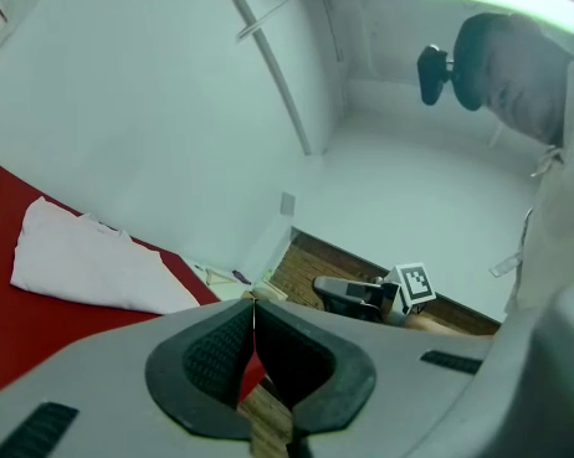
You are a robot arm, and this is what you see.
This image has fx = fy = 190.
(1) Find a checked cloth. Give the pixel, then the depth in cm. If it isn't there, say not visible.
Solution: not visible
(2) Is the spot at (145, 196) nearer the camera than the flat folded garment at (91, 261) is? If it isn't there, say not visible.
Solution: Nope
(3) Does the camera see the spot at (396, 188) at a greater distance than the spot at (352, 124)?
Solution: Nope
